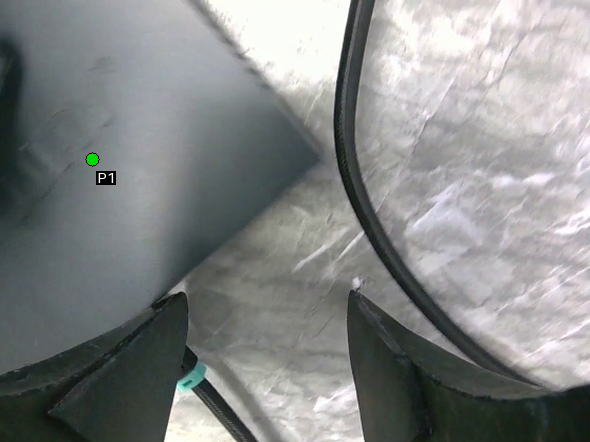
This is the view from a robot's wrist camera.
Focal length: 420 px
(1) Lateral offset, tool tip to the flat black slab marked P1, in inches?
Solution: 2.0 inches left
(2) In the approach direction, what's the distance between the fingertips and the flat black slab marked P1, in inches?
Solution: 0.7 inches
